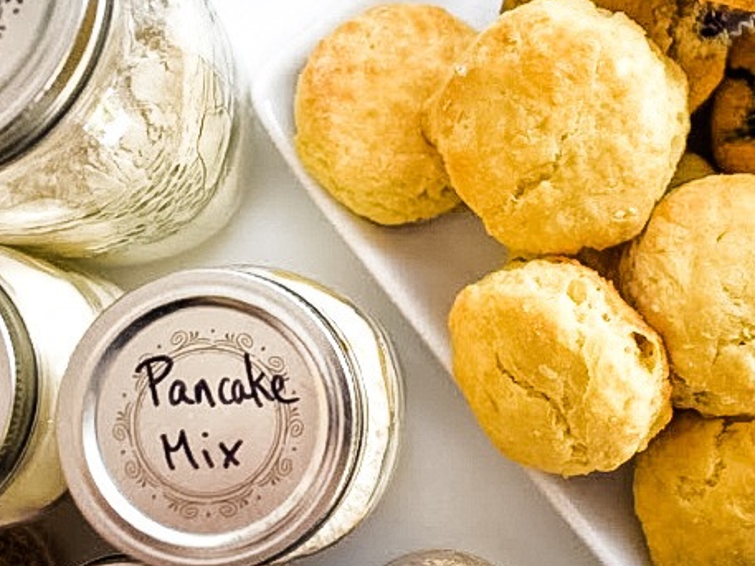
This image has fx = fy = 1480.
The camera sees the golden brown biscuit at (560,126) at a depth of 38 cm.
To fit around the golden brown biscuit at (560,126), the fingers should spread 7 cm.
